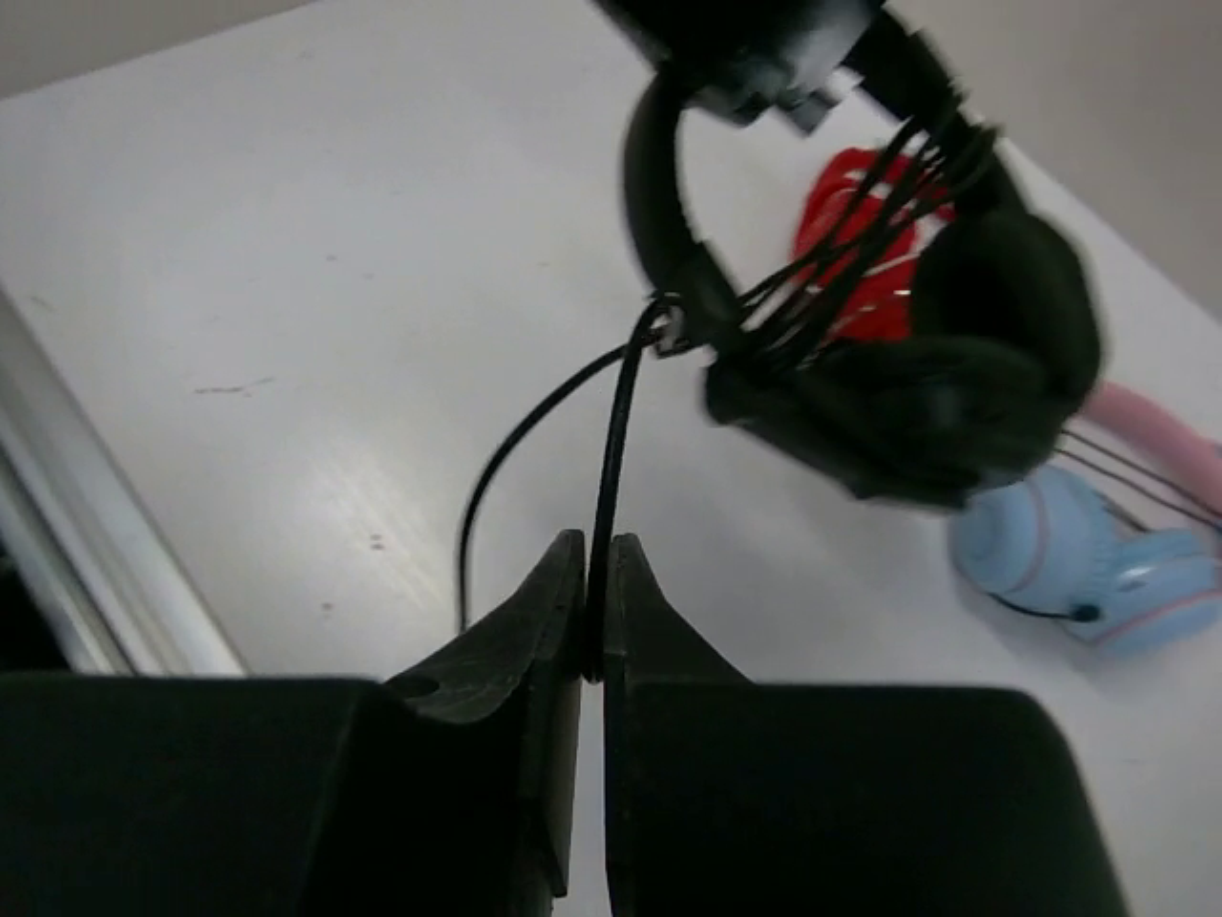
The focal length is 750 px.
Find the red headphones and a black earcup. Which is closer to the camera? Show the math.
Red headphones: pixel (875, 314), depth ≈ 45.1 cm
Black earcup: pixel (999, 276), depth ≈ 27.3 cm
Compare the depths: 27.3 < 45.1
Answer: black earcup
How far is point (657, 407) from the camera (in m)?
0.463
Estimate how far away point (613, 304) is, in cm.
49.0
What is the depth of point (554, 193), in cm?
52.1
